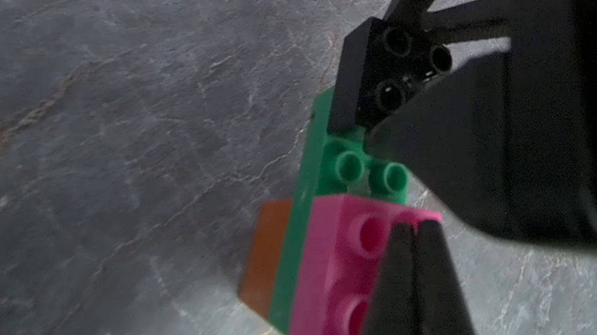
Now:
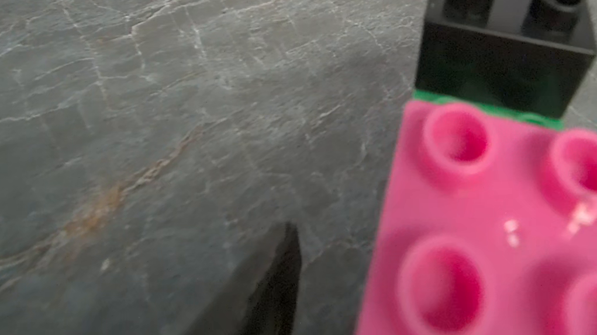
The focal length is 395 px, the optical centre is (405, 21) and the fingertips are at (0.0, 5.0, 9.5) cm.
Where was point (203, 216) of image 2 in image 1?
[101, 157]
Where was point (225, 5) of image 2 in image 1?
out of view
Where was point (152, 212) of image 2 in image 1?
[45, 153]
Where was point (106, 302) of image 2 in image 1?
[13, 232]
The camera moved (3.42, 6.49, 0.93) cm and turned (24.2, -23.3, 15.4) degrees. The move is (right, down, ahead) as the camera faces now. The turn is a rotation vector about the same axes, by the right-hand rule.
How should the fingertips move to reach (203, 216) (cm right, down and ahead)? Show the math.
Match in image 1: (101, 157)
Lens distortion: small
Corrected for the turn = (101, 157) rotated by (-24.2, 23.3, -15.4) degrees = (324, 403)
Parallax in y = 403 - 216 = 187 px
Pixels from centre = 403 - 21 = 382 px
Depth = (focal length * move down - pixels from centre * move ahead) / parallax = (395 * 6.49 - 382 * 0.93) / 187 = (2563.55 - 355.26) / 187 = 2208.29 / 187 = 11.8 cm
Right of the camera ≈ -6.1 cm
Down from the camera ≈ 5.5 cm
Offset = (right, down, depth) - fingertips = (-6.1, 5.5, 11.8) - (0.0, 5.0, 9.5) = (-6.1, 0.5, 2.3) cm
Is that point where the fingertips would close? no
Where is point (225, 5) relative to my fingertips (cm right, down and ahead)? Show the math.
Match in image 1: out of view, so can't triangulate
Depth ≈ 18.2 cm
Right of the camera = (x - centre x) * depth / focal length = (225 - 405) * 18.2 / 395 = -8.3 cm
Down from the camera = (y - centre y) * depth / focal length = (5 - 21) * 18.2 / 395 = -0.7 cm
Offset = (right, down, depth) - fingertips = (-8.3, -0.7, 18.2) - (0.0, 5.0, 9.5) = (-8.3, -5.7, 8.7) cm
Is that point where the fingertips would close? no
